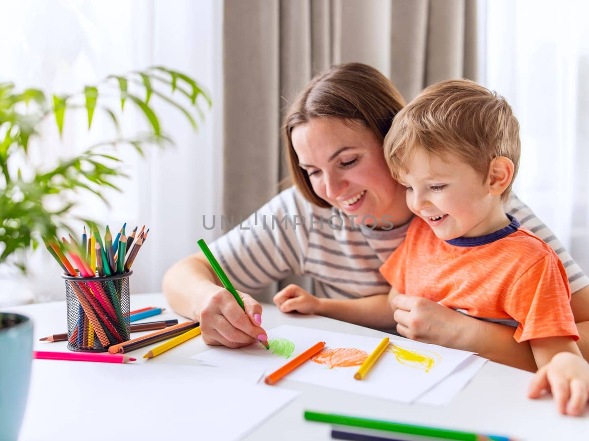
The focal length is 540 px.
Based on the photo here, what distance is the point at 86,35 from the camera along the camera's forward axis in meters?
1.32

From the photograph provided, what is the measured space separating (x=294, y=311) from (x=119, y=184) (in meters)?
0.66

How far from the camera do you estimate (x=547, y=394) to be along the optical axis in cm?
62

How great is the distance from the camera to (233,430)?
1.79ft

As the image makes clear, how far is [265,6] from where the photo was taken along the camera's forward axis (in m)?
1.51

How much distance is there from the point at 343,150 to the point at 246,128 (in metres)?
0.55

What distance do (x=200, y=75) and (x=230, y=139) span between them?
0.65ft

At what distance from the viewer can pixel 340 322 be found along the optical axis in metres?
0.97

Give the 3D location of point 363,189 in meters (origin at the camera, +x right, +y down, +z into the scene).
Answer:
(0.14, -0.06, 1.08)

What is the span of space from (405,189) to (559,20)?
4.90 feet

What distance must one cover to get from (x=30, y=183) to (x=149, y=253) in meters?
1.04

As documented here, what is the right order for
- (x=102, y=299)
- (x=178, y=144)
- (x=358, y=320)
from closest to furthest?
1. (x=102, y=299)
2. (x=358, y=320)
3. (x=178, y=144)

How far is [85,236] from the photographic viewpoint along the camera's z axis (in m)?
0.82

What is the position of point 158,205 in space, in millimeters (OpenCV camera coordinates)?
(-370, -42, 1462)

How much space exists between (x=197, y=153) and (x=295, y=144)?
1.64ft

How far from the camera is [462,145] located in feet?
2.89

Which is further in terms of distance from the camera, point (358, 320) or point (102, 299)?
point (358, 320)

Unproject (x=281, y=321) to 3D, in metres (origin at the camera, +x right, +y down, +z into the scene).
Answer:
(-0.02, 0.18, 0.98)

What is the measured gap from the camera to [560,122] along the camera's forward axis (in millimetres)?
2195

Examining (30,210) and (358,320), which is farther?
(358,320)

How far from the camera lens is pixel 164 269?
1.49m

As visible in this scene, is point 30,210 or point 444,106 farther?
point 444,106

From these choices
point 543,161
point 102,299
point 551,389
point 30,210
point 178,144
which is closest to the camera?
point 30,210
